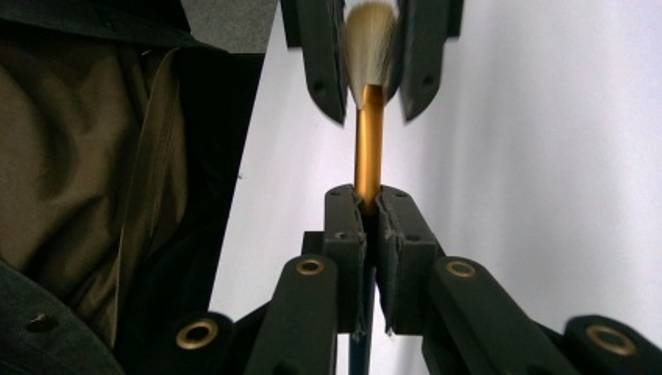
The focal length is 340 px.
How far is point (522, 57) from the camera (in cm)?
21.8
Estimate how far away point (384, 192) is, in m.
0.102
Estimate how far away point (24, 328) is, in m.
0.243
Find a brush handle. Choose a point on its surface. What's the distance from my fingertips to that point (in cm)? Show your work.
Where the fingertips would meet: pixel (357, 207), depth ≈ 11.2 cm
Brush handle: pixel (370, 113), depth ≈ 9.4 cm
Forward = object depth - fingertip depth = 9.4 - 11.2 = -1.8 cm
Right of the fingertips ≈ 0.2 cm
Down from the fingertips ≈ -2.7 cm
Distance = √(forward² + right² + down²) = √((-1.8)² + 0.2² + (-2.7)²) = 3.3 cm
